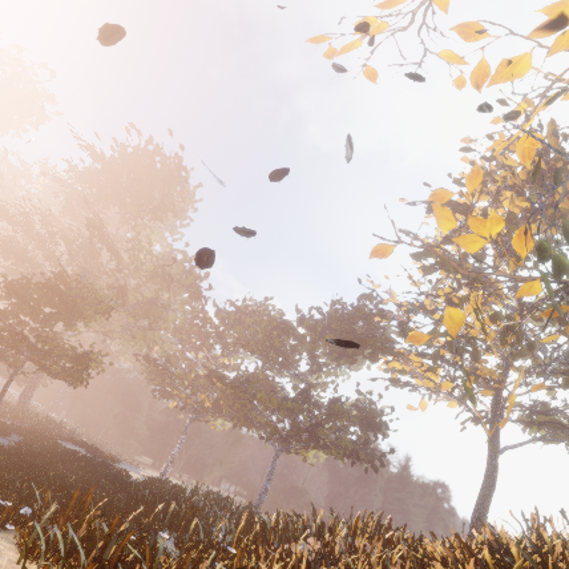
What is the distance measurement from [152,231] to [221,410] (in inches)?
712

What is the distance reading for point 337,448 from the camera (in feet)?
104

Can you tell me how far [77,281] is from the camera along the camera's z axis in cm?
2385

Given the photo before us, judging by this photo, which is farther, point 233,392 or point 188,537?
point 233,392

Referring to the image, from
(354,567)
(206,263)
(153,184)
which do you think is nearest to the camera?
(206,263)

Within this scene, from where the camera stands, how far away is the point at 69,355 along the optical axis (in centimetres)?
2140

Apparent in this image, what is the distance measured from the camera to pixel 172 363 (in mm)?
39370

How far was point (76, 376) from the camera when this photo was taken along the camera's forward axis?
21300 millimetres

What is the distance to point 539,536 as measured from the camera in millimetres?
8855

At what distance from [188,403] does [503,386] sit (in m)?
26.7

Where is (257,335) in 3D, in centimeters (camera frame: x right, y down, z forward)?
(-305, 588, 4619)

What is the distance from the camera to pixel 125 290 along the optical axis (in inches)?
1280

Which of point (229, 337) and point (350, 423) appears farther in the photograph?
point (229, 337)

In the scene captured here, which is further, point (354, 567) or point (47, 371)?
point (47, 371)

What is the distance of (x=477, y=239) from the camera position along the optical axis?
995 centimetres

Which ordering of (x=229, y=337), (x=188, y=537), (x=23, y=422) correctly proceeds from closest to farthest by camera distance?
(x=188, y=537) → (x=23, y=422) → (x=229, y=337)

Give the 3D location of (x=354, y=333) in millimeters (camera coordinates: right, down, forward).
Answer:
(5243, 3880, 32210)

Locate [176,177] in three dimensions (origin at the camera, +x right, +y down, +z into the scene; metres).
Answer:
(-10.05, -9.56, 40.05)

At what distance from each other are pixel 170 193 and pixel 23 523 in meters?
35.6

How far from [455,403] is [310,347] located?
11.3 meters

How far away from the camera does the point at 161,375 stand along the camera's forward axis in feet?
137

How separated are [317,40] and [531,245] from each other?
6.61m

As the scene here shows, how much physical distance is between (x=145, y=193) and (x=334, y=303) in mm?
19662
